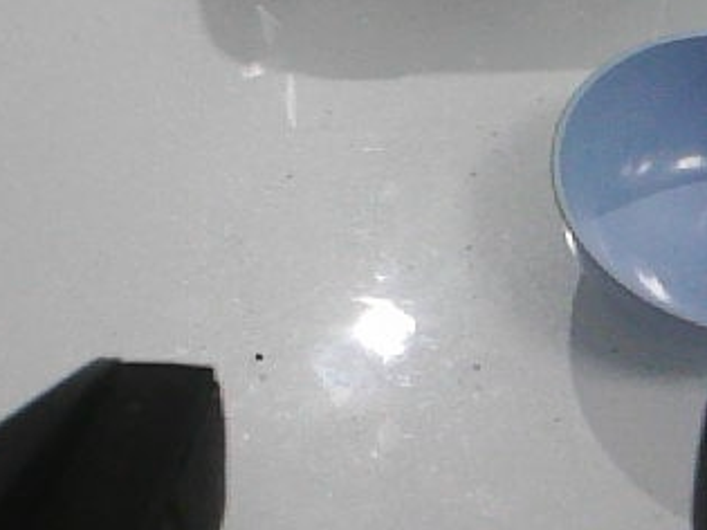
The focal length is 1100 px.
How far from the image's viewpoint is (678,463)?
14.32 inches

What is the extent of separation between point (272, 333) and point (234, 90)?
0.405 ft

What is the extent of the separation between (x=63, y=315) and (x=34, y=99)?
0.113 m

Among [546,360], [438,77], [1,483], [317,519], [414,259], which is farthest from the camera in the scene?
[438,77]

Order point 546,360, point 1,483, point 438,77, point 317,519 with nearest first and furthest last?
point 1,483 → point 317,519 → point 546,360 → point 438,77

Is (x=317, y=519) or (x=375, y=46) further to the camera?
(x=375, y=46)

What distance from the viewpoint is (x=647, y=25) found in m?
0.480

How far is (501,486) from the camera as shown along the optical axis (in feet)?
1.200

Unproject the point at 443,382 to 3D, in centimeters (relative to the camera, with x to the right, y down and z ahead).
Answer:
(3.2, 4.1, 38.9)

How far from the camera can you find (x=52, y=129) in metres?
0.473

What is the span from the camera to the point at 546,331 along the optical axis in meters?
0.397

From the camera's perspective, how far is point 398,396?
0.388 meters

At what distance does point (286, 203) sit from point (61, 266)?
0.284 ft

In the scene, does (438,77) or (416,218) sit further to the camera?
(438,77)

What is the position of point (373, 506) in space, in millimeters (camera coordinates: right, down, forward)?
(7, 78, 366)

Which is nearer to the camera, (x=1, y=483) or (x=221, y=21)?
(x=1, y=483)

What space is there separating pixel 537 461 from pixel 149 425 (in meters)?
0.282

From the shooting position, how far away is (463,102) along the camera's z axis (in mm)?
463

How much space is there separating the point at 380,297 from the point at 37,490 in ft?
1.049

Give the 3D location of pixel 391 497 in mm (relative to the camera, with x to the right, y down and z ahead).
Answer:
(13, 76, 368)

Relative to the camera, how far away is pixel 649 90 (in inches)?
16.03

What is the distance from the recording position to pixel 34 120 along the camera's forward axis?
477 mm

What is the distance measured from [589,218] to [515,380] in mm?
69
